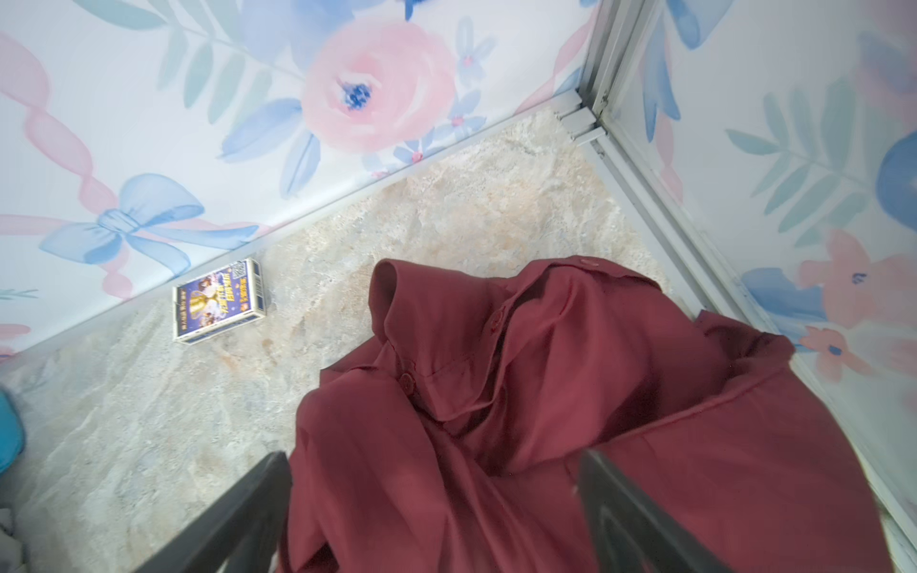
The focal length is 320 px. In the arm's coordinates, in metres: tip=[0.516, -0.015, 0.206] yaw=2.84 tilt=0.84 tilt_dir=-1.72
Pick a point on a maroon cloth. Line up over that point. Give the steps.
Maroon cloth: at (501, 375)
Going straight down, the gripper lands at: (469, 433)
Offset right in the picture ~ 0.027 m
Offset up in the picture ~ 0.035 m
Picture right, in the arm's axes = (cos(yaw), sin(yaw)) = (cos(2.84), sin(2.84)) = (-0.955, 0.297)
Picture up, in the arm's axes = (-sin(yaw), cos(yaw)) = (-0.297, -0.955)
Move = offset right * picture right + offset up * picture up = 0.027 * (-0.955, 0.297) + 0.035 * (-0.297, -0.955) = (-0.036, -0.025) m
Goal = tip + move = (0.516, -0.015) + (-0.036, -0.025) = (0.480, -0.040) m
Length of the move = sqrt((-0.036)**2 + (-0.025)**2) = 0.044 m
Lined up to begin with (within 0.02 m)? 0.044 >= 0.02, so no
